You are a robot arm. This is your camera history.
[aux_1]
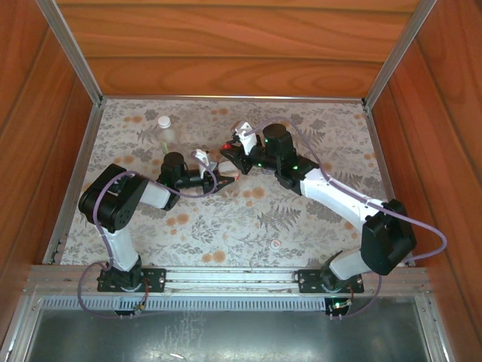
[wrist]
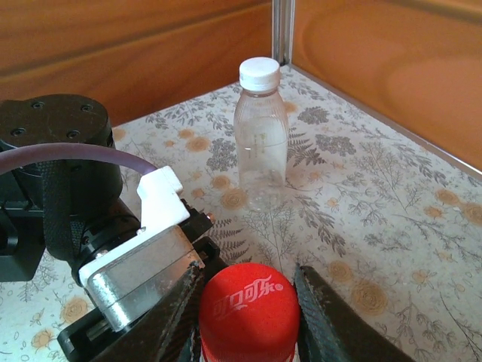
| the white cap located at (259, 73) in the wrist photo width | 3.8 centimetres |
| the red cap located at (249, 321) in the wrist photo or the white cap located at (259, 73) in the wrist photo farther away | The white cap |
